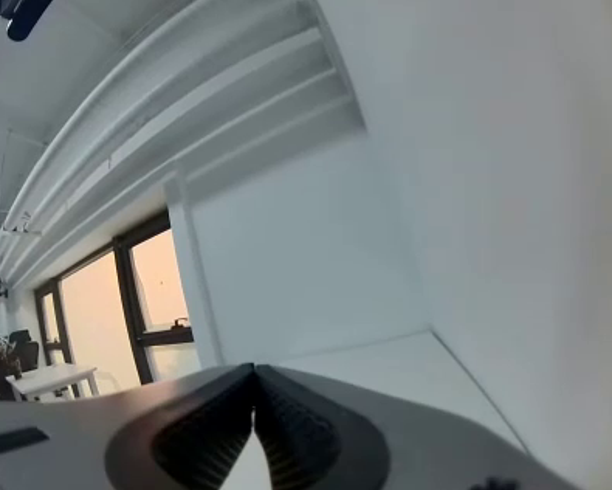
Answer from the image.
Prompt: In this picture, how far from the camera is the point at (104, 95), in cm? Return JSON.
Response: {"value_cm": 63.7}

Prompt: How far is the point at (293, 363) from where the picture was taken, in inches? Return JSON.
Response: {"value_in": 33.3}

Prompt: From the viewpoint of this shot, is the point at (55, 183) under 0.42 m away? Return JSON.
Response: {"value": false}

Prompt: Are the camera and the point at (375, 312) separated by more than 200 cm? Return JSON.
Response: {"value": false}

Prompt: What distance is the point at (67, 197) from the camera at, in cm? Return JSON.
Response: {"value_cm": 106.2}

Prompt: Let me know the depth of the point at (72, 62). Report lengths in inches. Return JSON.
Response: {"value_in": 41.8}

